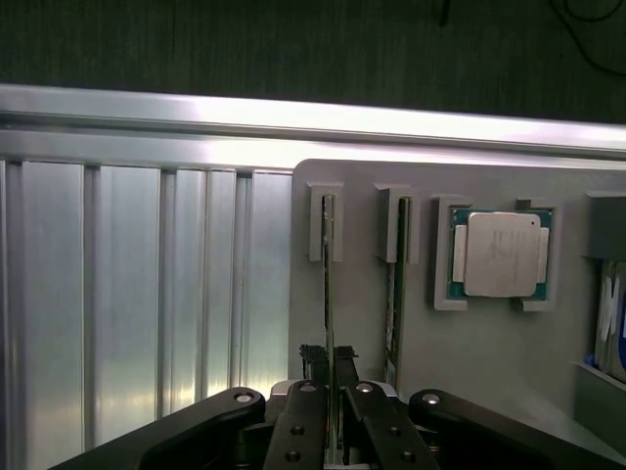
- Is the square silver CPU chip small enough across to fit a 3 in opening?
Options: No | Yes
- Yes
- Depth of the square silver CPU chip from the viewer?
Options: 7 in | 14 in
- 7 in
